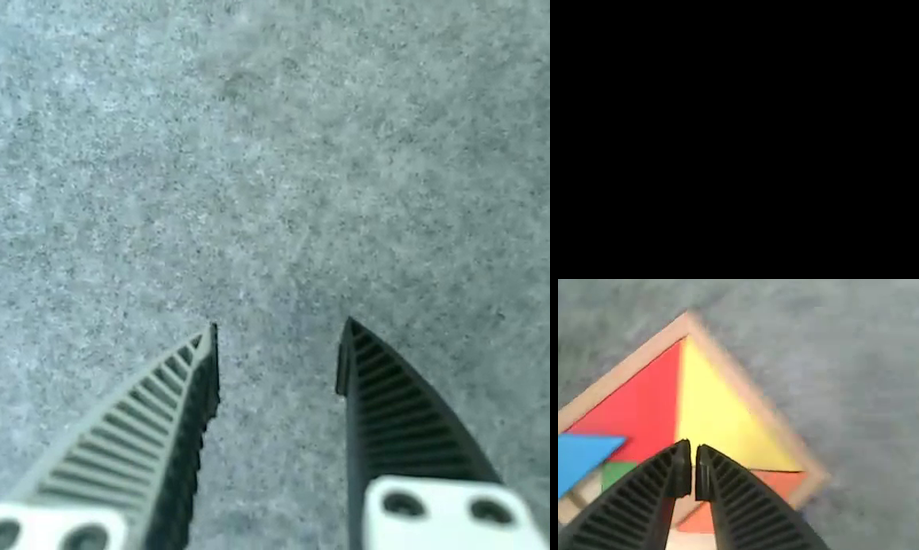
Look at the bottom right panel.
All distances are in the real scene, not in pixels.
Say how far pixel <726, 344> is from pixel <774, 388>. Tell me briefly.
I get 1.5 in.
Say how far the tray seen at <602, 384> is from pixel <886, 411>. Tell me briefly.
I get 6.6 in.
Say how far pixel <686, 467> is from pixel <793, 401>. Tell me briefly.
I get 4.3 in.
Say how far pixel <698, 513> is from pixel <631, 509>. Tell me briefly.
I get 4.1 in.
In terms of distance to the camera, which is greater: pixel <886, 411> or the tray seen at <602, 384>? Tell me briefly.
I'd go with pixel <886, 411>.
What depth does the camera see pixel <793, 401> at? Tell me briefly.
8.4 in or so.
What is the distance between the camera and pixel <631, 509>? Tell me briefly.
Pixel <631, 509> sits about 3.7 in away.
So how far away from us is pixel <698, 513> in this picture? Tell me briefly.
Pixel <698, 513> sits about 7.6 in away.
